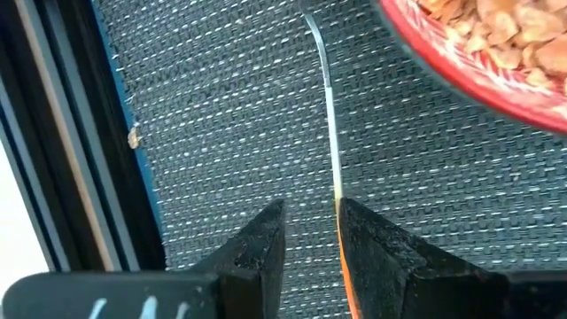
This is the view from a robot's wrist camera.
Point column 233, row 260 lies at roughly 2.4 inches from the camera.
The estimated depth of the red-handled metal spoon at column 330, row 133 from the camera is 4.9 inches.
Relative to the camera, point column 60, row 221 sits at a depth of 6.5 inches.
